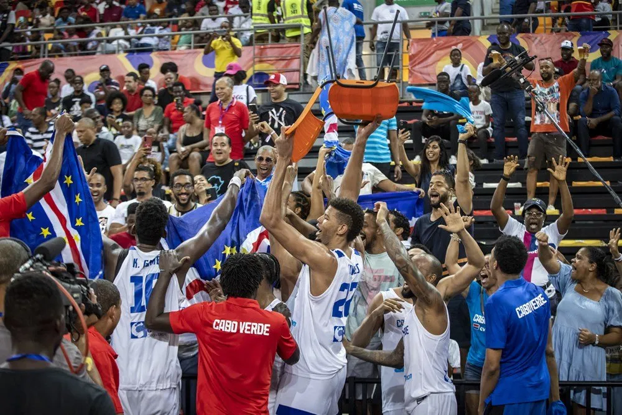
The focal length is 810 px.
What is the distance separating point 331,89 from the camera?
5.21m

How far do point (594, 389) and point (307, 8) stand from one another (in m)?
9.54

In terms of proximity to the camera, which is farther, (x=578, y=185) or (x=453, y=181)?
(x=578, y=185)

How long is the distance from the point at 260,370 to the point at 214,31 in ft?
36.8

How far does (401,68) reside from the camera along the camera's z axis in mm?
13781

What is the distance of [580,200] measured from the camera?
1161 cm

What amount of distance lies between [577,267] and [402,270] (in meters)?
2.39

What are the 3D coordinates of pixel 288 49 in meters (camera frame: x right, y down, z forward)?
(-0.41, -2.83, 14.45)

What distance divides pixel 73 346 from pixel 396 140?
26.3ft

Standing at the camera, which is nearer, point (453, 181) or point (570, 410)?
point (570, 410)

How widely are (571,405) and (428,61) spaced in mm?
9055

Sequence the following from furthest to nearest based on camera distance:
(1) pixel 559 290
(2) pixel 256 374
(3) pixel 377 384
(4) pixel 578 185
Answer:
(4) pixel 578 185 → (1) pixel 559 290 → (3) pixel 377 384 → (2) pixel 256 374

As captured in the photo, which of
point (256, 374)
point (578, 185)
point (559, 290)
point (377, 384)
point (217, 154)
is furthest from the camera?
point (578, 185)

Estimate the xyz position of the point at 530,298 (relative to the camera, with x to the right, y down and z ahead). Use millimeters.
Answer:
(1514, 630, 5551)

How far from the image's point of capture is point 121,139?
12570 millimetres

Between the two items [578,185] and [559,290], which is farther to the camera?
[578,185]

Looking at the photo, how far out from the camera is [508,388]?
5.46 metres

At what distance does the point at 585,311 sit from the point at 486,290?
0.86 m

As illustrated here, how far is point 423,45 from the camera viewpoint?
14.7 metres

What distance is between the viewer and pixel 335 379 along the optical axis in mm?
5328

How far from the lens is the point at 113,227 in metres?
8.05

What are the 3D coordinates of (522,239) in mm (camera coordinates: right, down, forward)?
(2209, 331, 8406)

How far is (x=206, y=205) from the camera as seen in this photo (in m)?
6.55
